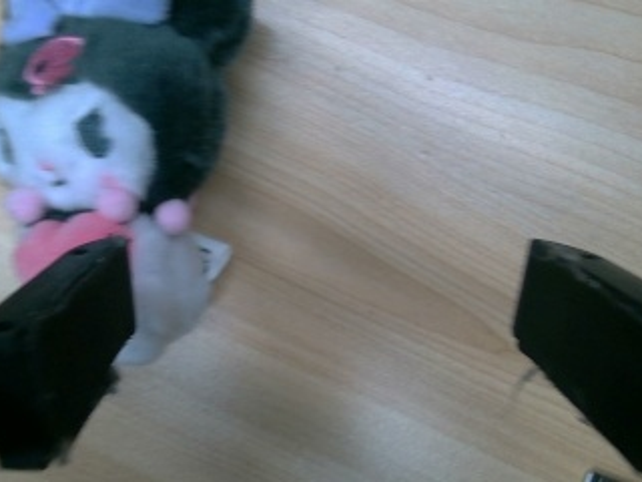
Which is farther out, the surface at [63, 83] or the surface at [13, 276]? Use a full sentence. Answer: For the surface at [63, 83] versus the surface at [13, 276], the deeper object is the surface at [13, 276].
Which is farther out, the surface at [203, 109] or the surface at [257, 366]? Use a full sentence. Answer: For the surface at [203, 109] versus the surface at [257, 366], the deeper object is the surface at [257, 366].
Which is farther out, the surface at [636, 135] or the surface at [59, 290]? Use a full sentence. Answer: For the surface at [636, 135] versus the surface at [59, 290], the deeper object is the surface at [636, 135].
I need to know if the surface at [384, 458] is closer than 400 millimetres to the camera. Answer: yep
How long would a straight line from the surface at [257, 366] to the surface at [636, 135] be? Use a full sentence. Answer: The actual distance between the surface at [257, 366] and the surface at [636, 135] is close to 162 millimetres.
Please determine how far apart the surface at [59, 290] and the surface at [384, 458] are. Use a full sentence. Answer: Taking depth into account, the surface at [59, 290] and the surface at [384, 458] are 140 millimetres apart.
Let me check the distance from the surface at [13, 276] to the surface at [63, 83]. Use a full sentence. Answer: Going straight from the surface at [13, 276] to the surface at [63, 83] covers 88 millimetres.
